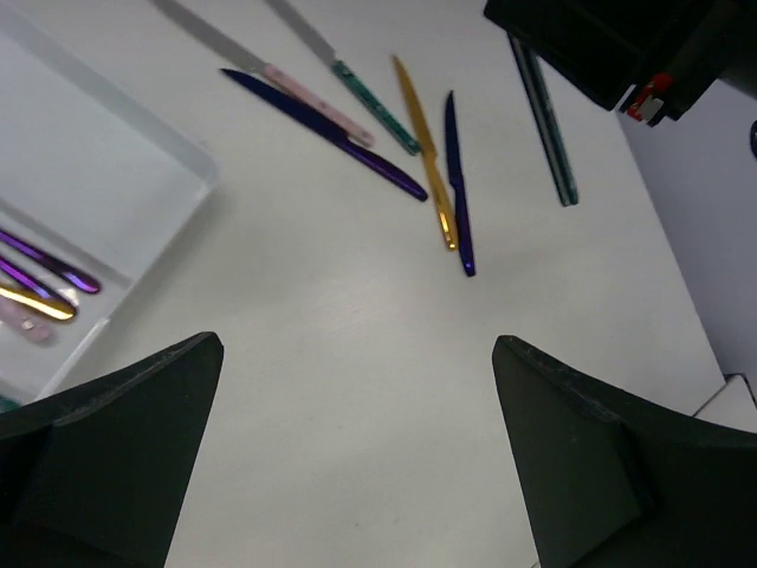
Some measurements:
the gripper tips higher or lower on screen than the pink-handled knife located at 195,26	lower
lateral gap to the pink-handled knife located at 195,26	left by 14.3 centimetres
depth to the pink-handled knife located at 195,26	37.7 centimetres
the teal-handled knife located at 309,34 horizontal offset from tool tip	left by 5.8 centimetres
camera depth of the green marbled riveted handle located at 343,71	43.7 centimetres
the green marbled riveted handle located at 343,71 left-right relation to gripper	left
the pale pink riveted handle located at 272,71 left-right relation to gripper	left
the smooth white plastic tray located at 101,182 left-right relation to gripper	left
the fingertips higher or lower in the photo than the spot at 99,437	higher
